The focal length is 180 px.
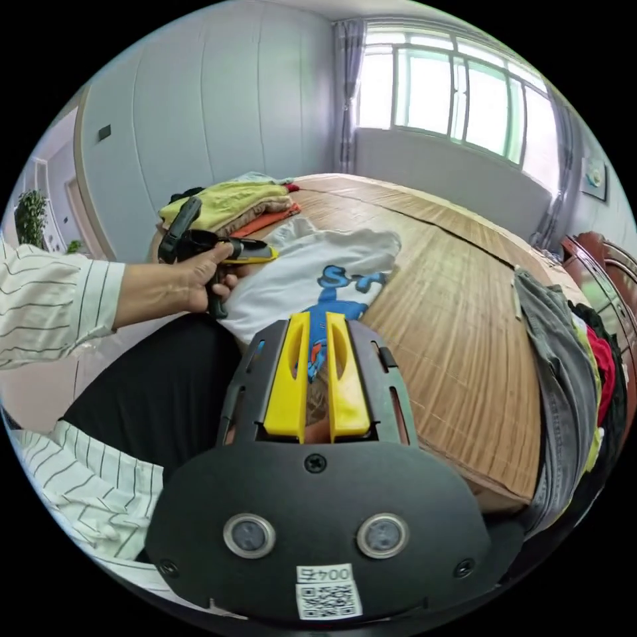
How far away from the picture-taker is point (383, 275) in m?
0.316

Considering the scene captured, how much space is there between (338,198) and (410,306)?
70.1cm

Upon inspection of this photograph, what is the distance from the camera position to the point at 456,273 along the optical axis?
1.278 ft

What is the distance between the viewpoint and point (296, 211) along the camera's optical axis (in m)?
0.591

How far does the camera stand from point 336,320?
0.113 meters

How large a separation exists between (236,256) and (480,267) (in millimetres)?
657

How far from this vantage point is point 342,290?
0.977 ft

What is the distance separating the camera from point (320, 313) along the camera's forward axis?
0.868 ft

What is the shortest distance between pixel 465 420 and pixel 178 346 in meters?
0.401

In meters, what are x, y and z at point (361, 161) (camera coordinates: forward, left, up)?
(1.665, -0.487, 1.910)

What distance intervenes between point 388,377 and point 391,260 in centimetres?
31.5

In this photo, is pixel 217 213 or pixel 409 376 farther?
pixel 217 213

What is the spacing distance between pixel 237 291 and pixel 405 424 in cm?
29.9

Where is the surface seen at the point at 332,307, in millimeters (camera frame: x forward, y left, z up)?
(272, -18, 24)

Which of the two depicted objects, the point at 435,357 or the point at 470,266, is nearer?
the point at 435,357

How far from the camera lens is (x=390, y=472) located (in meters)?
0.041

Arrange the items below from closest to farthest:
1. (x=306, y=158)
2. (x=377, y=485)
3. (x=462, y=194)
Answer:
(x=377, y=485) < (x=462, y=194) < (x=306, y=158)

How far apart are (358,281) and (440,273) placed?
238 millimetres

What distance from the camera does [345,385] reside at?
0.074 metres

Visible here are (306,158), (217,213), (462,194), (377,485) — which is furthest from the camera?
(306,158)

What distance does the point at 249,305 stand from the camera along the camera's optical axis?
27.5cm

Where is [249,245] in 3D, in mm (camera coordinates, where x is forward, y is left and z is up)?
(291, 124, 134)

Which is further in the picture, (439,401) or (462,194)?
(462,194)
